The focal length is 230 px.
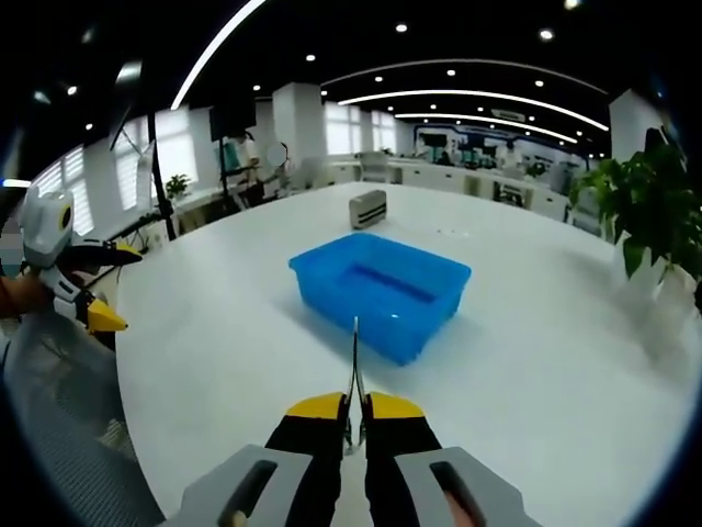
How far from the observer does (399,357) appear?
0.612 ft

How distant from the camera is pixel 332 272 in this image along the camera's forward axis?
30.4cm

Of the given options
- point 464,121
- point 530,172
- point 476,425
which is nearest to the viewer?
point 476,425

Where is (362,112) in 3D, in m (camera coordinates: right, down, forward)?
(0.233, -4.508, 4.993)

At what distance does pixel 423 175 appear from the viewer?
2.420 metres

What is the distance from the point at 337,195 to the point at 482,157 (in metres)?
4.988

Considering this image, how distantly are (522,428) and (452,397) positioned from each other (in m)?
0.070

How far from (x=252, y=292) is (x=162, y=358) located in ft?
0.510

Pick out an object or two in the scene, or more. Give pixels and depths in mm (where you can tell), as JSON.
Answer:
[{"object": "white table", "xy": [548, 331], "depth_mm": 198}, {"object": "tweezers", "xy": [353, 351]}, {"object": "blue container", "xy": [378, 288], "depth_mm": 291}]

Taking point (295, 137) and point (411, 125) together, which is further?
point (411, 125)

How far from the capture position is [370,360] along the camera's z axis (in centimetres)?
19.8

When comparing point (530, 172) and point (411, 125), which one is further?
point (411, 125)

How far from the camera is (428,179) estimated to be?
2.406 m

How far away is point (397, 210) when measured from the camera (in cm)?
61.9

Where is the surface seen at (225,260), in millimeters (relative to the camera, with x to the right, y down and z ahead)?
(-247, -40, 397)

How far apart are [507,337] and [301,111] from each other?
4470 mm

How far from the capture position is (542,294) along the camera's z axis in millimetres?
257

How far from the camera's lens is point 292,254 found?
0.399m
